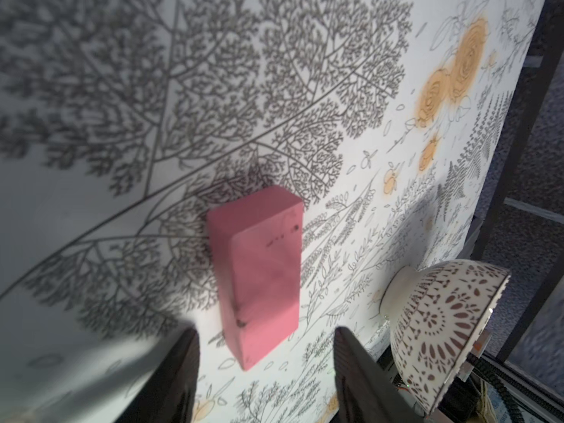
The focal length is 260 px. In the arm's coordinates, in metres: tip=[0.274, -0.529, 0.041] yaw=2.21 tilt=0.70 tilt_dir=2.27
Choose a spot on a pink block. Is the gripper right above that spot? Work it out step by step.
Pink block: at (255, 227)
Going straight down, the gripper lands at: (262, 338)
Error right in the picture ≈ -0.002 m
Error up in the picture ≈ 0.045 m
Picture right, in the arm's axes = (cos(yaw), sin(yaw)) = (cos(2.21), sin(2.21)) = (-0.597, 0.803)
Picture up, in the arm's axes = (-sin(yaw), cos(yaw)) = (-0.803, -0.597)
Move = error right × picture right + error up × picture up = -0.002 × (-0.597, 0.803) + 0.045 × (-0.803, -0.597) = (-0.035, -0.028) m
Goal = tip + move = (0.274, -0.529) + (-0.035, -0.028) = (0.239, -0.557) m
Distance to move = √((-0.035)² + (-0.028)²) = 0.045 m
Lined up (within 0.02 m)? 0.045 ≥ 0.02, so no
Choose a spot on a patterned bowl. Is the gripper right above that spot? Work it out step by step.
Patterned bowl: at (438, 303)
Going straight down, the gripper lands at: (262, 338)
Error right in the picture ≈ 0.130 m
Error up in the picture ≈ -0.050 m, ignoring height (the point only appears above the landing spot because of the viewpoint)
Picture right, in the arm's axes = (cos(yaw), sin(yaw)) = (cos(2.21), sin(2.21)) = (-0.597, 0.803)
Picture up, in the arm's axes = (-sin(yaw), cos(yaw)) = (-0.803, -0.597)
Move = error right × picture right + error up × picture up = 0.130 × (-0.597, 0.803) + (-0.050) × (-0.803, -0.597) = (-0.037, 0.134) m
Goal = tip + move = (0.274, -0.529) + (-0.037, 0.134) = (0.237, -0.395) m
Distance to move = √((-0.037)² + 0.134²) = 0.139 m
Lined up (within 0.02 m)? 0.139 ≥ 0.02, so no
